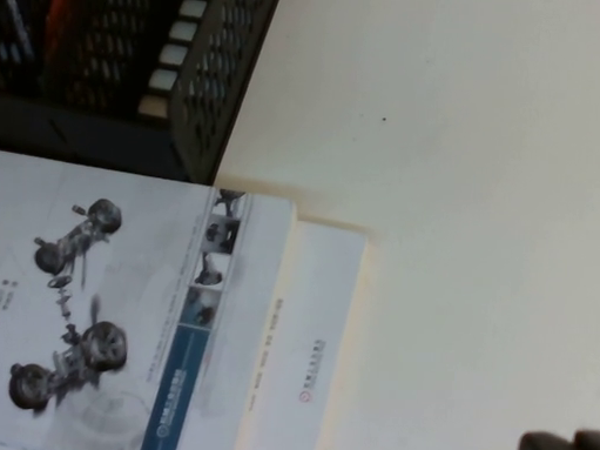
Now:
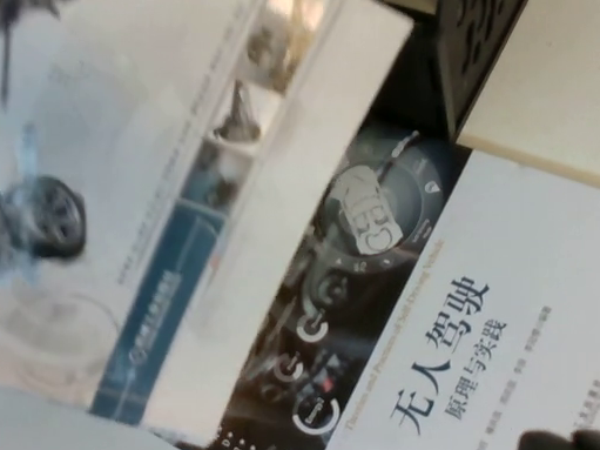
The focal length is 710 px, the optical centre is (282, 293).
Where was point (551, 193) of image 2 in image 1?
[274, 226]
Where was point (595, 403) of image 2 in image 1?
[318, 355]
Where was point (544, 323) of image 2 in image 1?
[280, 310]
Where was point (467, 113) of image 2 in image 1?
[213, 181]
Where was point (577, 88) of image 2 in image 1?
[282, 159]
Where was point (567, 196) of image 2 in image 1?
[284, 227]
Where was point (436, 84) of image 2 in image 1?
[182, 157]
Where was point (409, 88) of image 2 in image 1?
[166, 163]
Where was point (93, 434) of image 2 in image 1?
out of view
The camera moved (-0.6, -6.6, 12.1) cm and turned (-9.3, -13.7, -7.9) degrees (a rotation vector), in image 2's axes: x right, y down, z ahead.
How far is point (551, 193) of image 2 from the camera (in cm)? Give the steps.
Match in image 1: (274, 226)
Lens distortion: small
With the camera's turn undone = (274, 226) rotated by (9.3, 13.7, 7.9) degrees = (467, 115)
Parallax in x = 467 − 551 = -84 px
Pixels from centre = 467 − 282 = 185 px
Depth = (focal length × move right − pixels from centre × move ahead) ÷ parallax = (710 × (-0.6) − 185 × 12.1) ÷ (-84) = (-426 − 2238.5) ÷ (-84) = -2664.5 ÷ (-84) = 31.7 cm
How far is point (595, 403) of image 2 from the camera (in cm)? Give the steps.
Match in image 1: (318, 355)
Lens distortion: small
With the camera's turn undone = (318, 355) rotated by (9.3, 13.7, 7.9) degrees = (492, 256)
Parallax in y = 256 − 403 = -147 px
Pixels from centre = 256 − 293 = -37 px
Depth = (focal length × move down − pixels from centre × move ahead) ÷ parallax = (710 × (-6.6) − (-37) × 12.1) ÷ (-147) = (-4686 − (-447.7)) ÷ (-147) = -4238.3 ÷ (-147) = 28.8 cm
